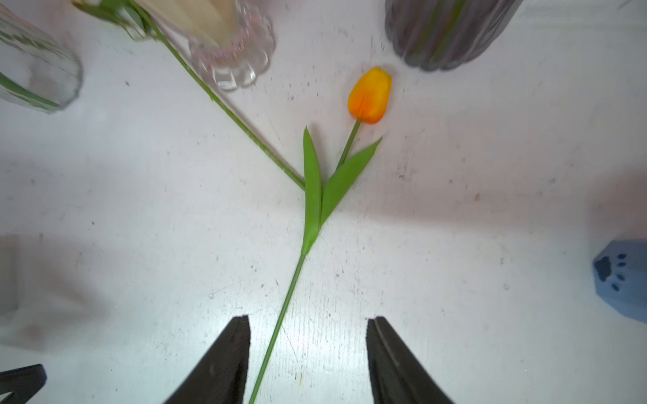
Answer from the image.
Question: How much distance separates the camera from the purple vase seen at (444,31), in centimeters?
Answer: 17.9 centimeters

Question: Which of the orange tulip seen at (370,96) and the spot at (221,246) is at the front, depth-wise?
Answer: the orange tulip seen at (370,96)

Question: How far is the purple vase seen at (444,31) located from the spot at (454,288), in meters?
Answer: 0.205 meters

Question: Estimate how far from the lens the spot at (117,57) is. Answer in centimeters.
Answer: 26.7 centimeters

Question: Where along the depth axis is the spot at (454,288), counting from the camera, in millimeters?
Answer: 209 millimeters

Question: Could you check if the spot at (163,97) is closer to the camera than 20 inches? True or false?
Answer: true

